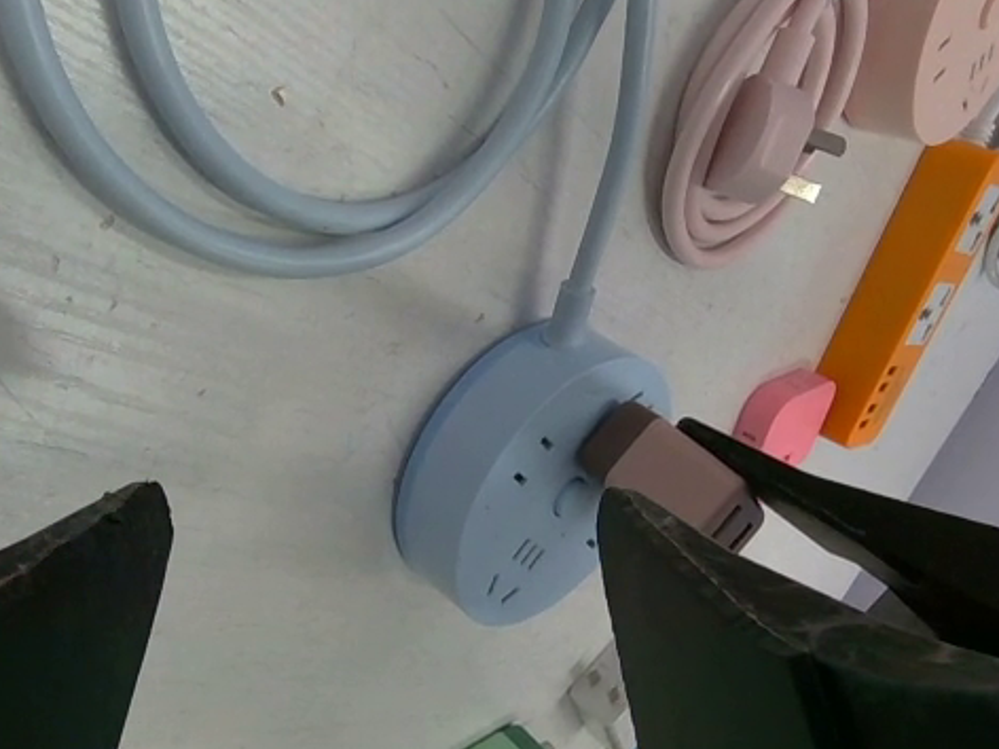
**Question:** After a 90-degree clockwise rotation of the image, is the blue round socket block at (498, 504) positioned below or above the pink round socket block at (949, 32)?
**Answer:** Above

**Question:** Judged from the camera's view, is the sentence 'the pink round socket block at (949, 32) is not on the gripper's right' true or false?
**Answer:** False

